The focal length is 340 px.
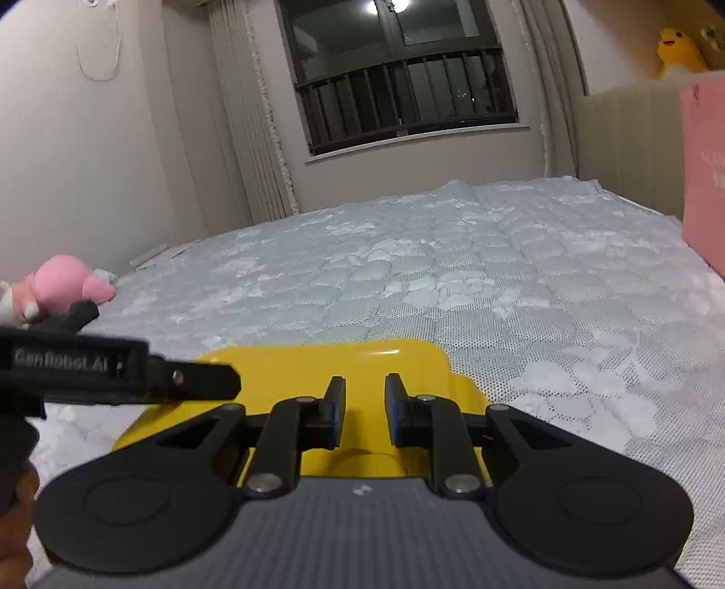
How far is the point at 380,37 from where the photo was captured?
1.710 metres

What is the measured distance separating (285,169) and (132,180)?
1055 millimetres

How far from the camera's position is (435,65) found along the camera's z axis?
1746 mm

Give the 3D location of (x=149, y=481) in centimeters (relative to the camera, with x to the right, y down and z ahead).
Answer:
(-4.1, 3.4, 4.9)

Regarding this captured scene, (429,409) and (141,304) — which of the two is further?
(141,304)

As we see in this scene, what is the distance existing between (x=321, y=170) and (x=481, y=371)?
2.103m

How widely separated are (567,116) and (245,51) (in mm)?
2137

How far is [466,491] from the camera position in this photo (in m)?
0.053

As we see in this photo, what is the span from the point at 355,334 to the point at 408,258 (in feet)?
0.747

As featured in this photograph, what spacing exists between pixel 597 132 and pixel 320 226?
3.309 ft

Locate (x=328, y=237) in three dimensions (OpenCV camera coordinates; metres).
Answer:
(-0.087, -0.175, 0.837)

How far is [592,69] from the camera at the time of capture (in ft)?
2.730

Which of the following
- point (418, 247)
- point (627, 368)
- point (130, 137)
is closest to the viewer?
point (627, 368)

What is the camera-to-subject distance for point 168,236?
156.9 cm

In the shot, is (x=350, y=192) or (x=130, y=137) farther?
(x=350, y=192)

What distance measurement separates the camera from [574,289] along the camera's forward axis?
0.341 meters

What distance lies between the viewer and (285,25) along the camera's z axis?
1.717 metres

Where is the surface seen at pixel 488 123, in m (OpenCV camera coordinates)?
(0.784, -1.145, 1.774)

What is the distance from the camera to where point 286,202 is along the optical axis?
7.115 ft

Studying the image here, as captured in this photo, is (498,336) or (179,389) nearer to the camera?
(179,389)

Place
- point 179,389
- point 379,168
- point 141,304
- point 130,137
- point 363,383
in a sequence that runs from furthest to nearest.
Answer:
point 379,168
point 130,137
point 141,304
point 363,383
point 179,389

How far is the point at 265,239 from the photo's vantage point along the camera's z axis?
1.018 m

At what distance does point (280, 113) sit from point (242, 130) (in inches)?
11.48
